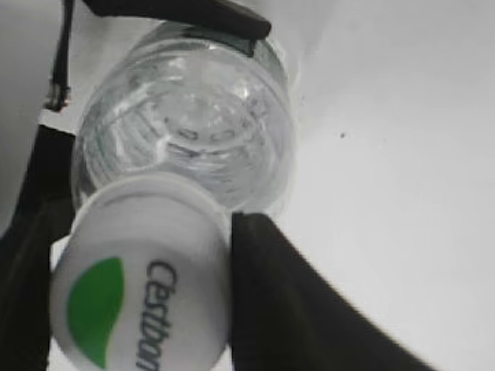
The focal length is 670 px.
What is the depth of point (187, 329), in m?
0.107
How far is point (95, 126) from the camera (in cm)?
18.0
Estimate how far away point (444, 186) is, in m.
0.274
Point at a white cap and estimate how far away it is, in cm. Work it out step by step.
Position in the image: (139, 299)
Edges: (52, 284), (228, 284)
Apparent size = 228 - 52 = 176 px
Physical size ≈ 2.9 cm
Depth = focal length × physical size / apparent size = 670 × 2.9 / 176 = 11.0 cm
